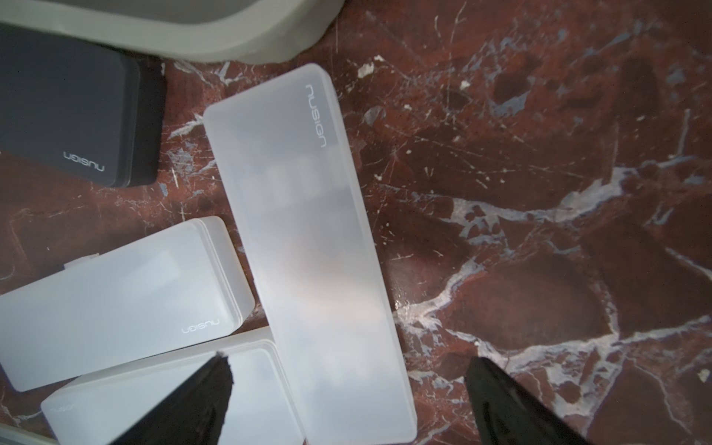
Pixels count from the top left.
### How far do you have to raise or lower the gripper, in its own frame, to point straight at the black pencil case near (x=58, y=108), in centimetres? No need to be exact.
up: 8 cm

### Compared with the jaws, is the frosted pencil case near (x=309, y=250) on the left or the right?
left

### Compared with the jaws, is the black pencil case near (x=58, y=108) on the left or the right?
left

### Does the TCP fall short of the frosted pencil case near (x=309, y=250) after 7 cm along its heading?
no

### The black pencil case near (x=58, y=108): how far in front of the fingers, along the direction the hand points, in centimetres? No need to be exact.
9 cm

